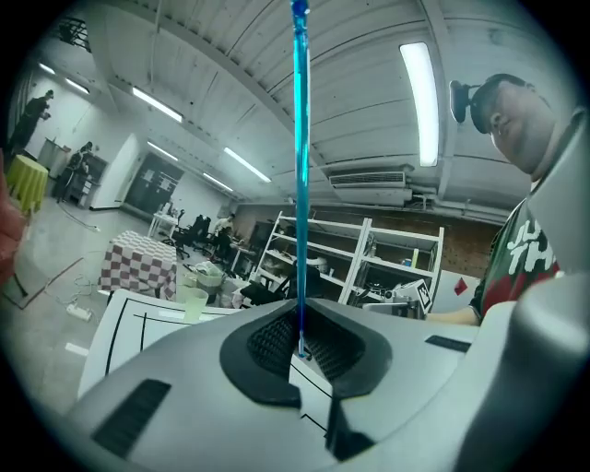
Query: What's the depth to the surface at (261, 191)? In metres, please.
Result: 4.83 meters.
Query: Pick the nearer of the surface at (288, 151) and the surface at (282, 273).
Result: The surface at (288, 151).
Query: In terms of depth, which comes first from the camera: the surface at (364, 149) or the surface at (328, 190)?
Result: The surface at (364, 149).
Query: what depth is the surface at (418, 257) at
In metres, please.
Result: 1.78 meters.
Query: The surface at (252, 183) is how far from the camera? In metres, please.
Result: 4.67 meters.
